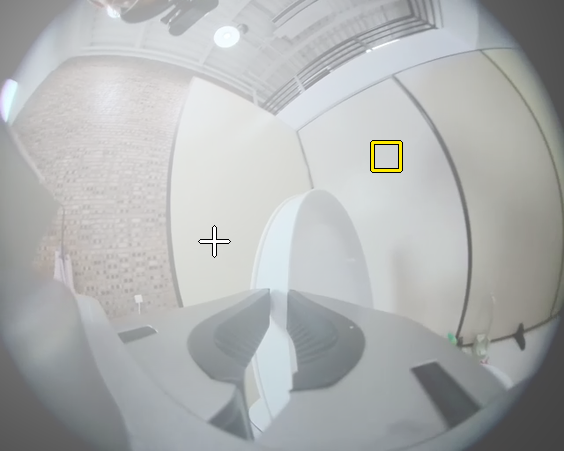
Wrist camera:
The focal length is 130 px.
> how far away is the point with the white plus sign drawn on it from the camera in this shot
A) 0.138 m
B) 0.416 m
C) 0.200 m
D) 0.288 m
B
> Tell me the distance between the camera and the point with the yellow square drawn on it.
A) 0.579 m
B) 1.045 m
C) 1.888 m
A
